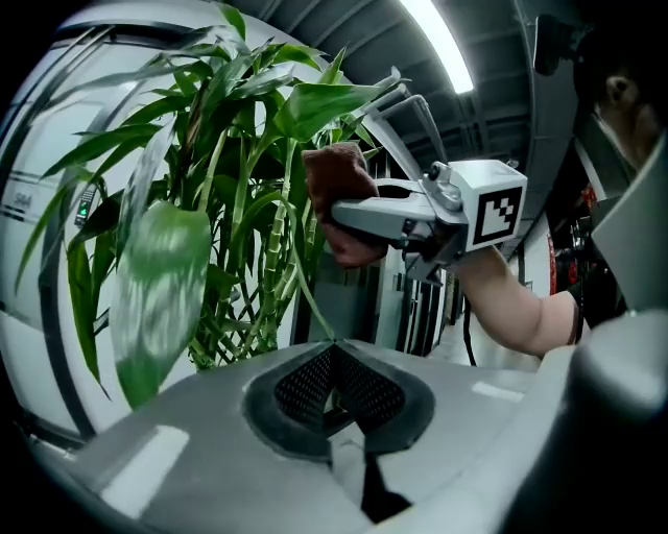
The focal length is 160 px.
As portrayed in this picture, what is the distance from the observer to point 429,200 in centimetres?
13.9

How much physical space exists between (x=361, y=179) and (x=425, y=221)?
7.0 cm

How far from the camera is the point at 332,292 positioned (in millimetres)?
1057

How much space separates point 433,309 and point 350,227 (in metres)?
3.24

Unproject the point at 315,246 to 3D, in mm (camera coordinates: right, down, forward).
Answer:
(-37, -30, 313)

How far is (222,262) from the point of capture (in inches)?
15.42

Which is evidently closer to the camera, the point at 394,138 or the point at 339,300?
the point at 339,300

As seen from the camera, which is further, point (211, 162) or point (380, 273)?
point (380, 273)

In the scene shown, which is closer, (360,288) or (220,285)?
(220,285)

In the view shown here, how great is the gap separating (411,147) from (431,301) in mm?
2550

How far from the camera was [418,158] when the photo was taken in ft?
6.58

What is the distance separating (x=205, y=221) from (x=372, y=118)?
6.566 feet

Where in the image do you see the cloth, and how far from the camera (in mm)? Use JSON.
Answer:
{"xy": [340, 181], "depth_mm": 138}

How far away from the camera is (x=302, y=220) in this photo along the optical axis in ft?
0.96

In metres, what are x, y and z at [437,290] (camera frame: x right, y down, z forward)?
(2.059, 0.572, 2.800)

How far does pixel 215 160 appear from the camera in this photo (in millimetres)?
148

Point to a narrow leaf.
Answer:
(304, 282)

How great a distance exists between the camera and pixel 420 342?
222.4 centimetres

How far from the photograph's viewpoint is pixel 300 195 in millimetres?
278
